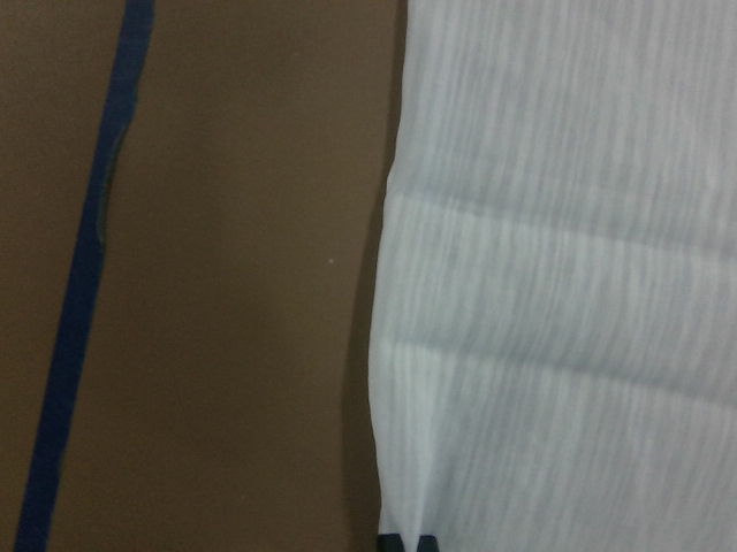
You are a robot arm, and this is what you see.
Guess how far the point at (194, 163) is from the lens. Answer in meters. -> Approx. 0.17 m
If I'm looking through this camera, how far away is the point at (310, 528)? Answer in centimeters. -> Approx. 16 cm
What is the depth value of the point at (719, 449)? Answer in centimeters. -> Approx. 16 cm
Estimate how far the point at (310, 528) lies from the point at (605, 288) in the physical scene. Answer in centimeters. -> Approx. 11 cm
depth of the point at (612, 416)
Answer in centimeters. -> Approx. 16 cm
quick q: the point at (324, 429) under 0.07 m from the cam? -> No
